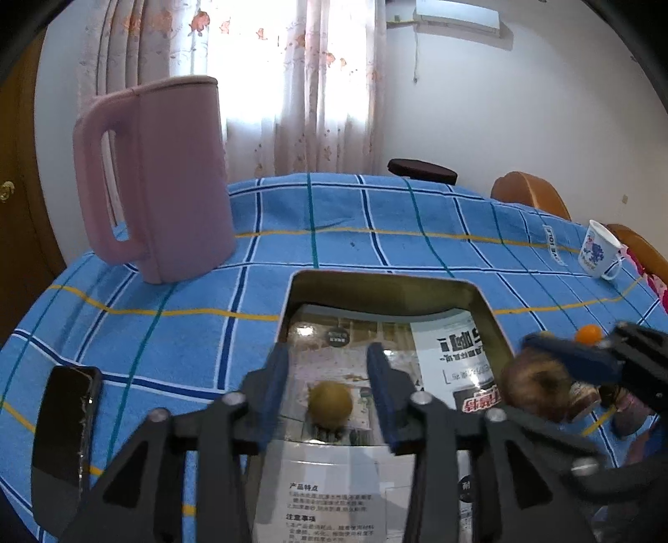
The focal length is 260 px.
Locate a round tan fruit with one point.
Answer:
[330,403]

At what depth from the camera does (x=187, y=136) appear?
0.604ft

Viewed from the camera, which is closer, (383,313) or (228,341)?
(228,341)

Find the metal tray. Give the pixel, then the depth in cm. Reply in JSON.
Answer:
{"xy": [388, 288], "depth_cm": 19.2}

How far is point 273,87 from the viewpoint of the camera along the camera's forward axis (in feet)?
3.053

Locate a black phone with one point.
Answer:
[63, 430]

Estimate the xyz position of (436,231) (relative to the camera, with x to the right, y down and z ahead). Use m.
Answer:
(0.162, -0.079, 0.344)

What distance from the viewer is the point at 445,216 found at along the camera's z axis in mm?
350

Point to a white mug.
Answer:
(597, 251)

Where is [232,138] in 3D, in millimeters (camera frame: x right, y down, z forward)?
(-406, -636, 913)

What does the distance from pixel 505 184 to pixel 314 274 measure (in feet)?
6.350

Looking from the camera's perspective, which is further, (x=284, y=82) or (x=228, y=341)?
(x=284, y=82)

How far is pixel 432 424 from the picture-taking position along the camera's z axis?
63 millimetres

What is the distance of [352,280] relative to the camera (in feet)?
0.624

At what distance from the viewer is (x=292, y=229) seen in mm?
335

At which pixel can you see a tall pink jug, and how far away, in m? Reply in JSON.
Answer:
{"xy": [163, 180], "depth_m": 0.188}

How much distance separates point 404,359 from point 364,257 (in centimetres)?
14.6

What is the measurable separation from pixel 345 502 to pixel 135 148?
0.999 feet

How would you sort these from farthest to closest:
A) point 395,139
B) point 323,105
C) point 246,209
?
point 395,139 → point 323,105 → point 246,209

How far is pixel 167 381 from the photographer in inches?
5.78

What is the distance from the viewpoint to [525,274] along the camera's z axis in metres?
0.284

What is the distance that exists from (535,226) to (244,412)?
20.78 inches
